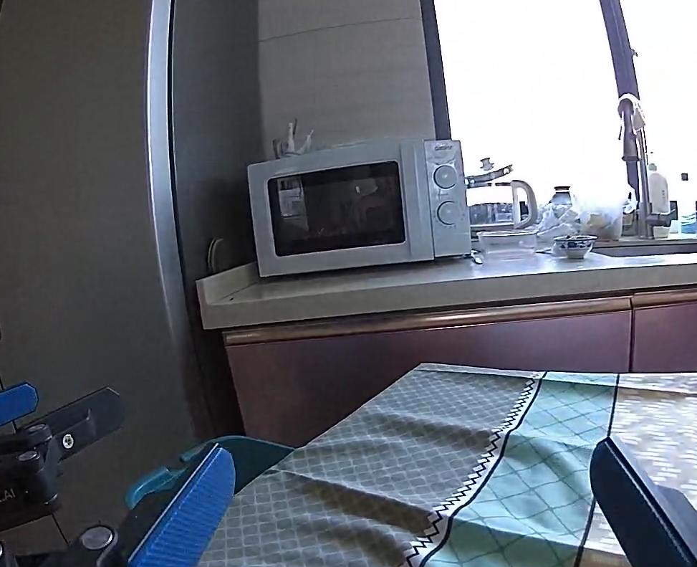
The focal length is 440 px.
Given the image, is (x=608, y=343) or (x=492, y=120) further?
(x=492, y=120)

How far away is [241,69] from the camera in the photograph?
1.086 m

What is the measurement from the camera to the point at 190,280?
0.768 m

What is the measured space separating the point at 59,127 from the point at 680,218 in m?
1.607

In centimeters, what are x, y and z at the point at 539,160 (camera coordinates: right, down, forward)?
(59.1, -40.5, 126.7)

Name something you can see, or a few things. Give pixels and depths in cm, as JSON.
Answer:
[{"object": "pale counter", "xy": [407, 280], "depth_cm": 71.9}, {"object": "white microwave", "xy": [357, 208], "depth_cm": 87.8}, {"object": "tall grey fridge", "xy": [85, 151], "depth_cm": 64.5}, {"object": "patterned tablecloth", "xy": [479, 517], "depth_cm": 23.6}]

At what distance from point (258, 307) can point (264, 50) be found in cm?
91.4

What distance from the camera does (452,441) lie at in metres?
0.342

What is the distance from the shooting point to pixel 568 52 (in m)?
1.207

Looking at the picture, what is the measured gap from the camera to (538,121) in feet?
4.116

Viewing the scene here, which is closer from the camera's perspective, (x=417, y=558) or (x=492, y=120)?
(x=417, y=558)

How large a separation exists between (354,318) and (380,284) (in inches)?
2.73

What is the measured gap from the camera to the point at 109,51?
0.617m

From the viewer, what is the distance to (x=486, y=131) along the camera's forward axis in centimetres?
128.4

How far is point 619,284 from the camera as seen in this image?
63.8cm

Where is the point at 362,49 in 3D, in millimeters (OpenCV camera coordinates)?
(20, -700, 1186)

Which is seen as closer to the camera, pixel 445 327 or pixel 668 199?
pixel 445 327

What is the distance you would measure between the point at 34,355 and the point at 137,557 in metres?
0.884
